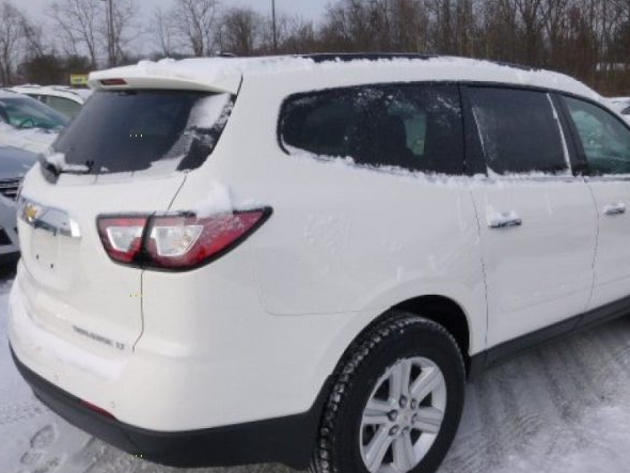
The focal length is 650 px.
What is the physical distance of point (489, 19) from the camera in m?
38.5

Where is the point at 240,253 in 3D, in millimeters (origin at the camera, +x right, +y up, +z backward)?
(-233, -54, -2063)

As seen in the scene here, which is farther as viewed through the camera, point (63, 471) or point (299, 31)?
point (299, 31)

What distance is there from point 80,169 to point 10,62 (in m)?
53.0

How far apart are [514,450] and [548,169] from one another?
1.38m

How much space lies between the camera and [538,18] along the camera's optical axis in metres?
38.1

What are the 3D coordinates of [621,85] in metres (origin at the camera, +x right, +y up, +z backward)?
(16.43, 8.06, -34.11)

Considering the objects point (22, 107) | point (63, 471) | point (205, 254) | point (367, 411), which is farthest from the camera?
point (22, 107)

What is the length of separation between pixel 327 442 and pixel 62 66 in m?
45.1

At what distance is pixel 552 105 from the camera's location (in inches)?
133

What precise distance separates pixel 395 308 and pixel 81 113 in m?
1.58

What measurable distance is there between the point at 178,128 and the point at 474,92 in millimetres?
1414

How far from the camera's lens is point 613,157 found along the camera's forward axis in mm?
3722

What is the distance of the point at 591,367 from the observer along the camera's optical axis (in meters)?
3.90

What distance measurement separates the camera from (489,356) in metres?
2.94

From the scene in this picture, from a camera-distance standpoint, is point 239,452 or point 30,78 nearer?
point 239,452

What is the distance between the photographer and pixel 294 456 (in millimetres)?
2305

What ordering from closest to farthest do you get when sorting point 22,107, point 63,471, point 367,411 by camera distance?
point 367,411 → point 63,471 → point 22,107

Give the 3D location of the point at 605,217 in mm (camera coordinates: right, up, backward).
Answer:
(1566, 103, -3428)

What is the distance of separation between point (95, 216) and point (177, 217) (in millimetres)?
358

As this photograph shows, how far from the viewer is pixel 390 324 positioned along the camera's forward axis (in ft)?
8.08

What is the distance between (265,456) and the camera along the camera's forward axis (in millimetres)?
2254
